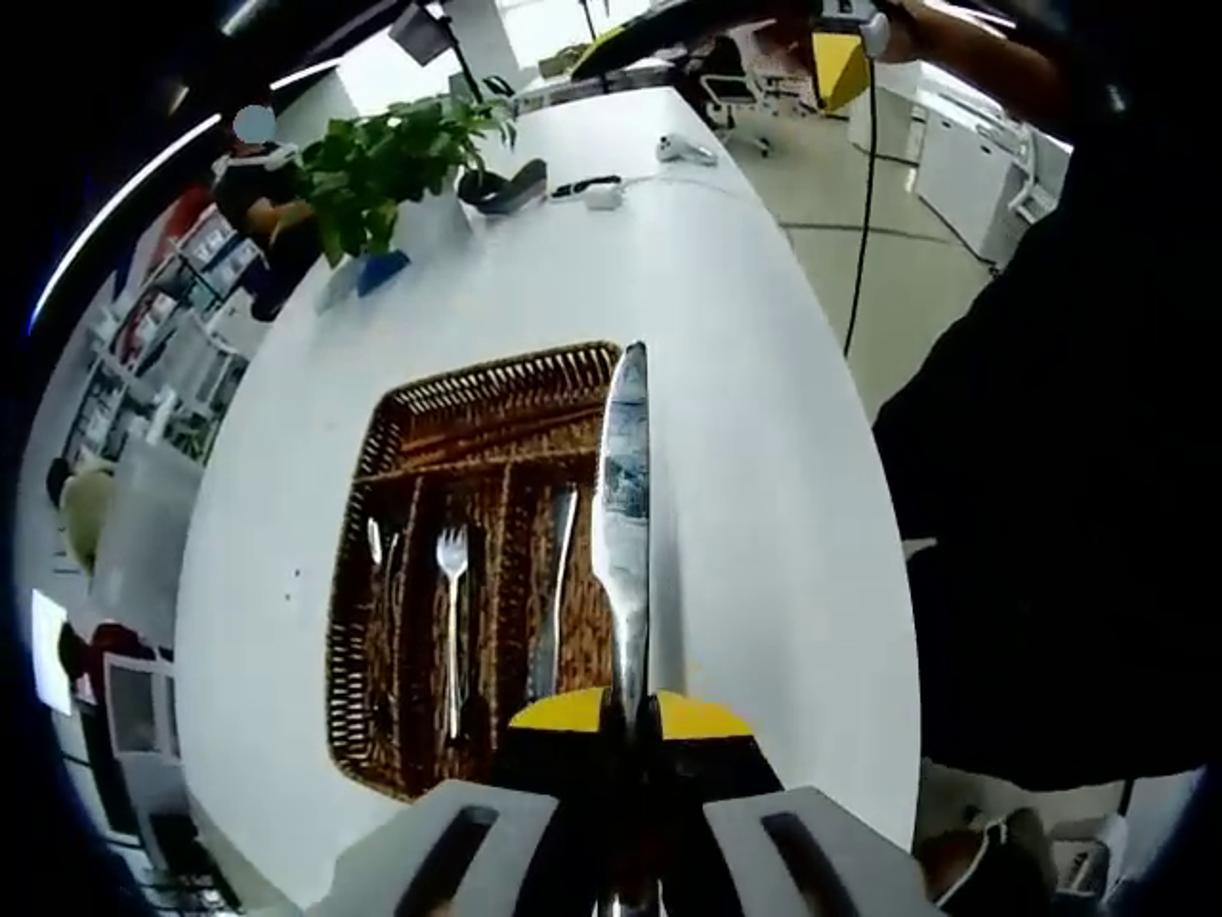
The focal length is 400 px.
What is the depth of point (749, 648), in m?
0.25
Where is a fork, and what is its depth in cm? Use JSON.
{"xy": [451, 543], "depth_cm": 29.2}
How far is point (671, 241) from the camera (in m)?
0.43
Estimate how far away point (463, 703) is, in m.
0.25
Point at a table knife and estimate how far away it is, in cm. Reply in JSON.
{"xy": [621, 488], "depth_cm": 14.0}
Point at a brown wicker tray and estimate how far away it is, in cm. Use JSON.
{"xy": [478, 447], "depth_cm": 33.9}
